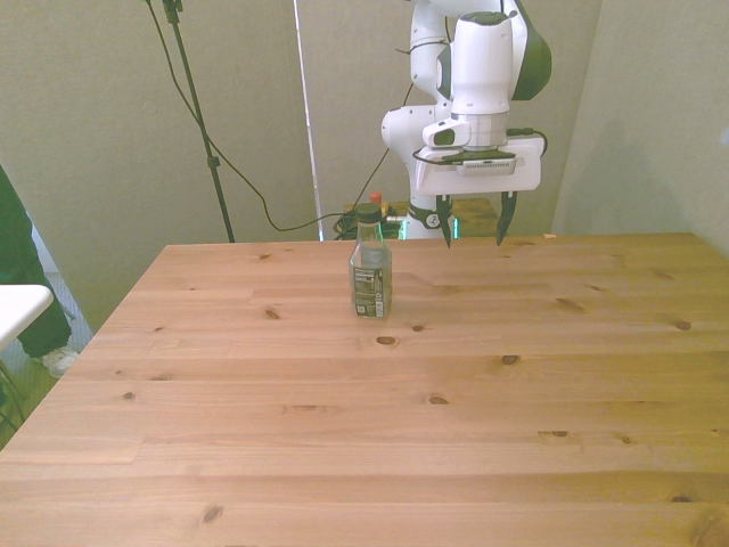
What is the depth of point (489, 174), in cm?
69.9
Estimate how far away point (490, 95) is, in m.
0.629
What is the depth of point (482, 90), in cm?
62.6
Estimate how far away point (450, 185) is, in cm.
70.7
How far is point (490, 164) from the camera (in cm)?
69.5
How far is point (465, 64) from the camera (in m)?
0.620
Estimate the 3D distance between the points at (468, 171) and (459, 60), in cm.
15.8
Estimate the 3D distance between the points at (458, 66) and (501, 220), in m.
0.249
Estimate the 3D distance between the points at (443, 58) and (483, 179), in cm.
19.1
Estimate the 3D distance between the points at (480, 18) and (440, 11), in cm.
27.1
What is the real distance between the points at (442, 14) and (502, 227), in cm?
42.3
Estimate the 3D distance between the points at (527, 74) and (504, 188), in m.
0.176
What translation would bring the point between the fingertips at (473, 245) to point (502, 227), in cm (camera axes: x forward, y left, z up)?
-2.7, -4.3, 2.9
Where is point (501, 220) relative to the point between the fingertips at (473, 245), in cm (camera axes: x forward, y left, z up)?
-3.2, -3.9, 3.9
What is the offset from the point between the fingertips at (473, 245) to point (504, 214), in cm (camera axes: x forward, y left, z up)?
-3.6, -4.2, 4.8
